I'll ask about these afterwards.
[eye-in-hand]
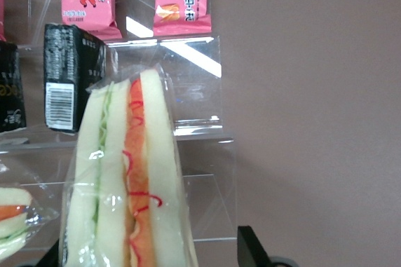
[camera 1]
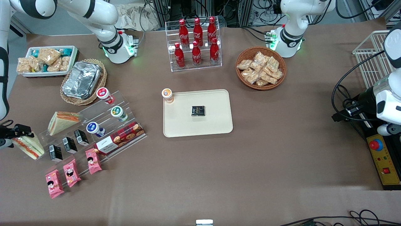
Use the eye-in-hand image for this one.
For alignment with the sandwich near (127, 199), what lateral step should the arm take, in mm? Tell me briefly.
It comes to 14 millimetres left.

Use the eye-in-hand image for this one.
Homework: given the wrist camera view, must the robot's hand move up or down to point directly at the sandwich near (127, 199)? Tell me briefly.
Shift up, then it points at the sandwich near (127, 199).

